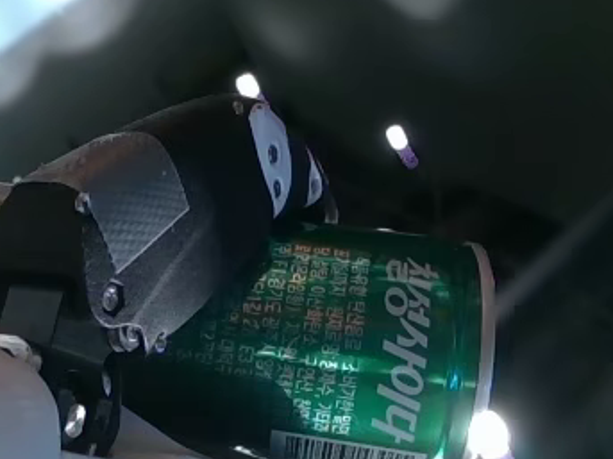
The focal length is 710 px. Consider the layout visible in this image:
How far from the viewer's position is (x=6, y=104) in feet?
20.105

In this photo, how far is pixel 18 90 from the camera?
6.117 meters

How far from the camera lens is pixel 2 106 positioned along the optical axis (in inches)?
241.13

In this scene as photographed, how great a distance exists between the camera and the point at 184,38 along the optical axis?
6346mm

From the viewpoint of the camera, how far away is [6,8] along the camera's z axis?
5895 mm

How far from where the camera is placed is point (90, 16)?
6083 mm

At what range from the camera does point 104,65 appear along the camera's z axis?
245.47 inches

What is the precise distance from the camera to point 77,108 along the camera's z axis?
628.7 cm

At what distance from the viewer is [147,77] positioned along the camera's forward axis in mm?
6357
